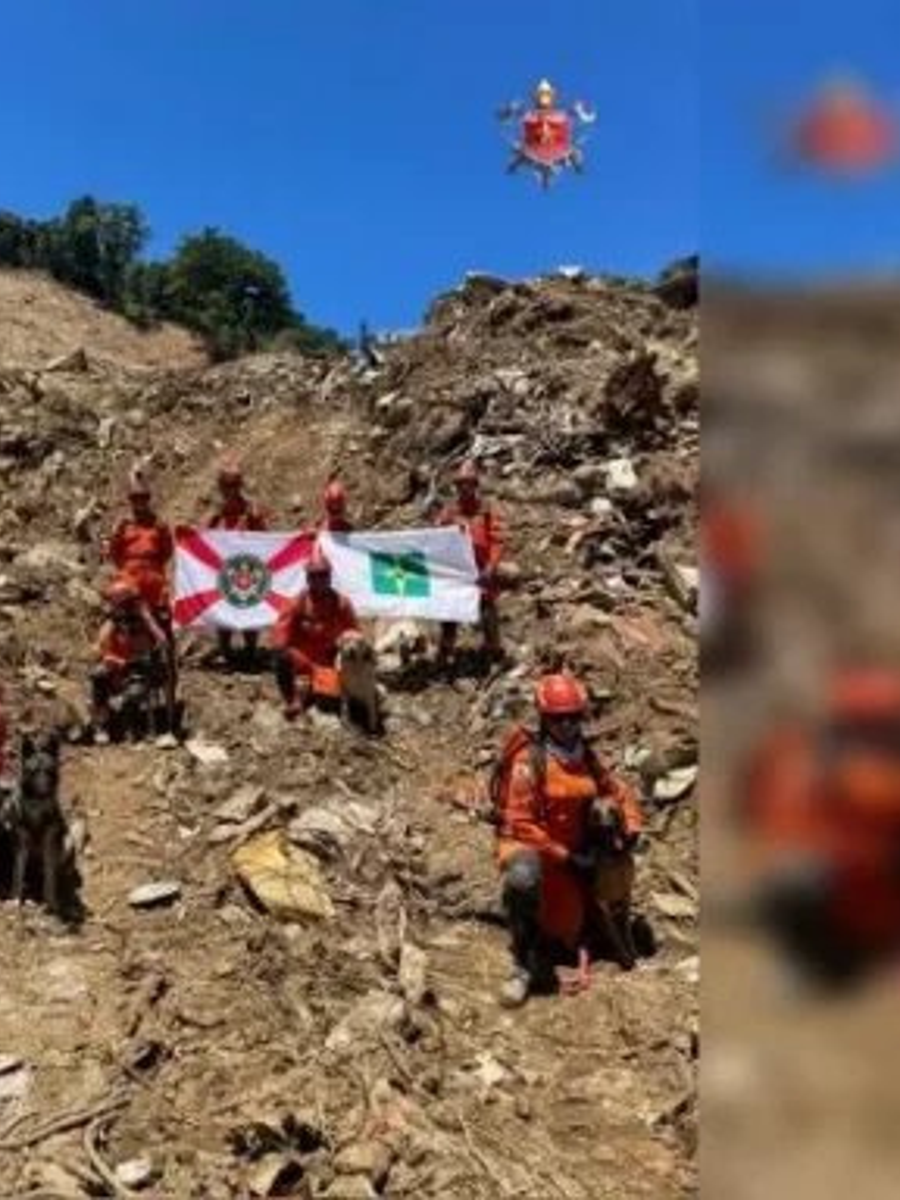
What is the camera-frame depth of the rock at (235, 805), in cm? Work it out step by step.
Edges: (222, 823), (259, 786)
Actual size across the view ≈ 31.4 cm
Size in pixels = √((259 − 222)² + (823 − 786)²) = 52 px
Focal length ≈ 1450 px
Depth = focal length × actual size / size in pixels = 1450 × 31.4 / 52 = 875.6 cm
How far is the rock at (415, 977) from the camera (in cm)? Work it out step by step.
Edges: (411, 941), (413, 1005)
Actual size across the view ≈ 30.6 cm
Size in pixels = √((413 − 411)² + (1005 − 941)²) = 64 px
Depth = focal length × actual size / size in pixels = 1450 × 30.6 / 64 = 693.3 cm
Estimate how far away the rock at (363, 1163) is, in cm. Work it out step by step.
Edges: (334, 1165), (391, 1165)
Actual size across the view ≈ 21.1 cm
Size in pixels = 391 − 334 = 57 px
Depth = focal length × actual size / size in pixels = 1450 × 21.1 / 57 = 536.8 cm
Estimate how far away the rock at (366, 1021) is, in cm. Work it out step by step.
Edges: (324, 1041), (409, 1014)
Actual size across the view ≈ 39.4 cm
Size in pixels = √((409 − 324)² + (1041 − 1014)²) = 89 px
Depth = focal length × actual size / size in pixels = 1450 × 39.4 / 89 = 641.9 cm
